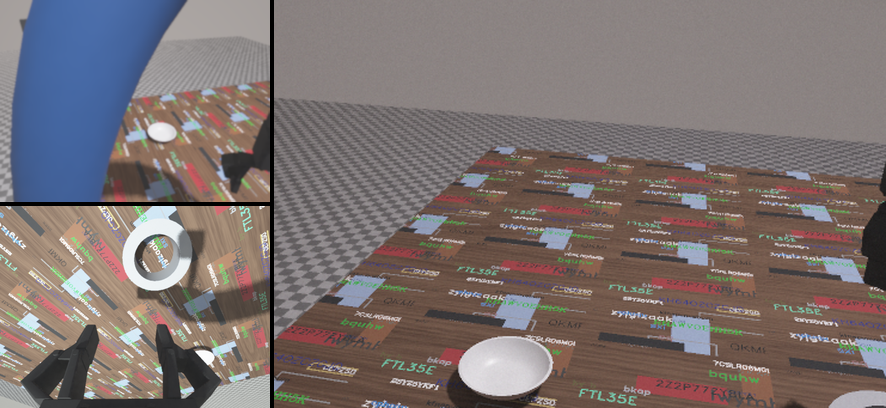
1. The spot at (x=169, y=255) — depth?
Approximately 243mm.
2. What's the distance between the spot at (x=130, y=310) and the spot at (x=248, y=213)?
Approximately 291mm.
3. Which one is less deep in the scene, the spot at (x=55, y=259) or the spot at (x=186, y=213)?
The spot at (x=186, y=213).
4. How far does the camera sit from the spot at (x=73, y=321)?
Approximately 352mm.
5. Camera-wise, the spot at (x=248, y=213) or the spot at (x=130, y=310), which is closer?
The spot at (x=248, y=213).
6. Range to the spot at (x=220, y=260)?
Approximately 245mm.
